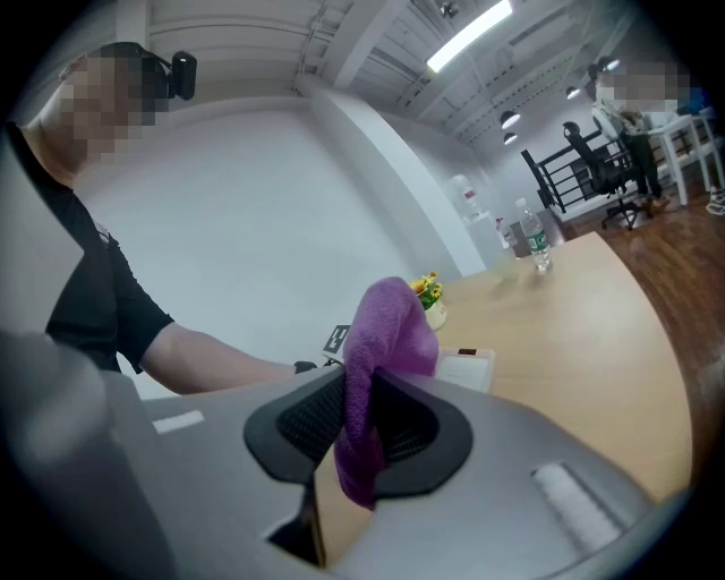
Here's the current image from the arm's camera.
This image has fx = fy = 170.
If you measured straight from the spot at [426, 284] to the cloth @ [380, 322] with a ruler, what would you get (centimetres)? 48.5
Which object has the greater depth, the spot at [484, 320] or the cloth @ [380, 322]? spot at [484, 320]
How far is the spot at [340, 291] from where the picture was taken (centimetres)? 89.9
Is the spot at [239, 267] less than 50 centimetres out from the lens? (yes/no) no
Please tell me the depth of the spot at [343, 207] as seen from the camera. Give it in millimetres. 1057
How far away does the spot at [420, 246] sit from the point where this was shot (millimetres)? 1224
